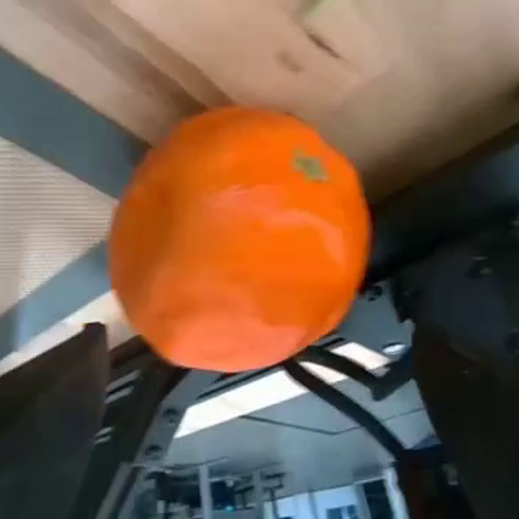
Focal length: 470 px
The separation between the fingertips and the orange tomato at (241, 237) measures 3 centimeters.
